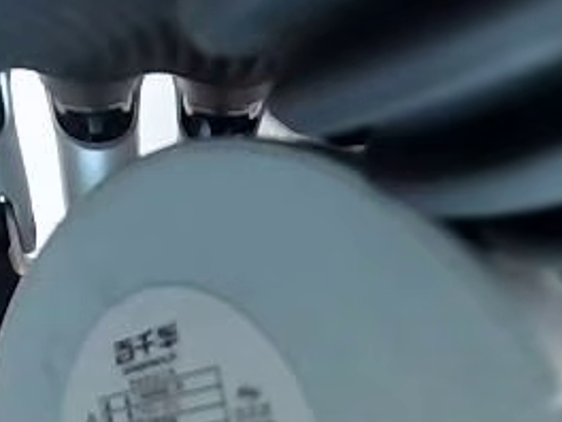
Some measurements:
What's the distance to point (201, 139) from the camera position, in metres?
I'd say 0.085 metres.
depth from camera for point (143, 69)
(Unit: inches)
3.5 inches from the camera.
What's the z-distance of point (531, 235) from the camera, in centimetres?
Approximately 6.6 centimetres.
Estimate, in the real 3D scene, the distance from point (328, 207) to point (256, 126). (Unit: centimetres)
I'd say 2.8 centimetres.
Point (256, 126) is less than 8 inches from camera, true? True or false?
true
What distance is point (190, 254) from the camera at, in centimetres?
Maybe 8.4 centimetres.
